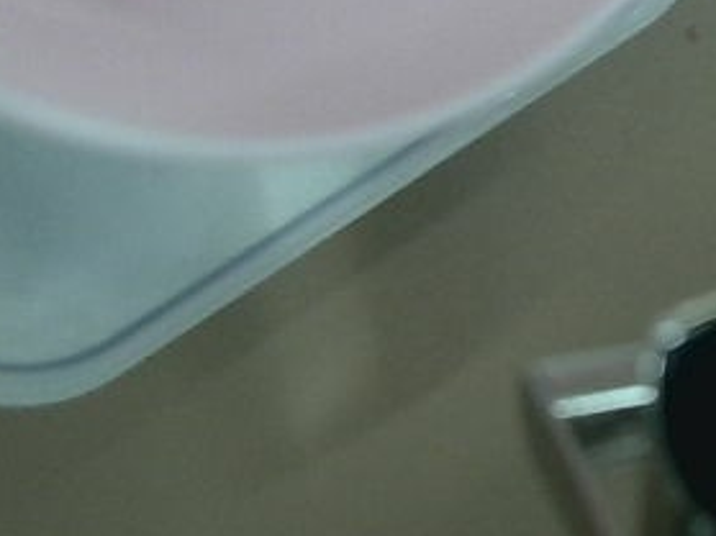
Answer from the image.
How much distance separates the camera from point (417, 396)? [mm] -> ~279mm.
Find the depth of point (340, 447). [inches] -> ~10.8in.
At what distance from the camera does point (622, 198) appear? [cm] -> ~28.1cm.
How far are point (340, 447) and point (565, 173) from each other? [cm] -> ~8.2cm.
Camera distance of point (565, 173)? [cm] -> ~26.7cm.
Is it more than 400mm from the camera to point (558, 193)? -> No.
